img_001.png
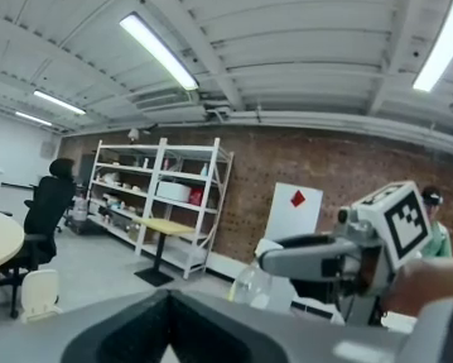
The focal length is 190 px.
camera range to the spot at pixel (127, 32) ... 1.8 m
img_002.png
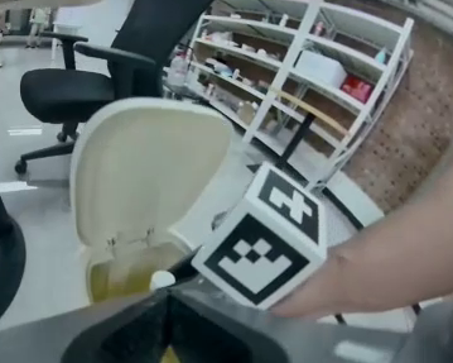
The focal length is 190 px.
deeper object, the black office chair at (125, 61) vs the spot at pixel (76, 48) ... the black office chair at (125, 61)
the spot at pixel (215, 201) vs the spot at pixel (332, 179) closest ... the spot at pixel (215, 201)
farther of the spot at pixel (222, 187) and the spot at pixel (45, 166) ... the spot at pixel (222, 187)
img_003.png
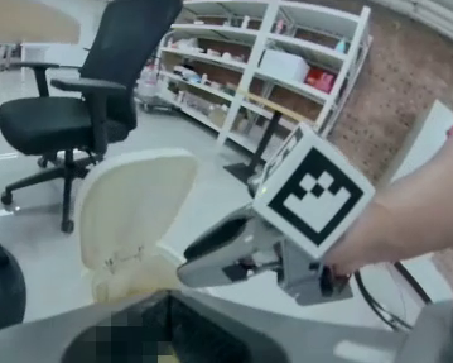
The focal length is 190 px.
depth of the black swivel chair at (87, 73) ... 0.7 m
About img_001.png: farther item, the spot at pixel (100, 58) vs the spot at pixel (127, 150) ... the spot at pixel (127, 150)
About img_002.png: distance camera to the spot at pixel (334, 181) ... 2.3 m
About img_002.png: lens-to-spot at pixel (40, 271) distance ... 0.4 m
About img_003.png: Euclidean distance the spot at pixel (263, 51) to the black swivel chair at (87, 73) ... 2.0 m
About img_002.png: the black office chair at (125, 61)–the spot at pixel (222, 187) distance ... 1.0 m
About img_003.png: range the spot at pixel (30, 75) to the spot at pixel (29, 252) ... 4.8 m
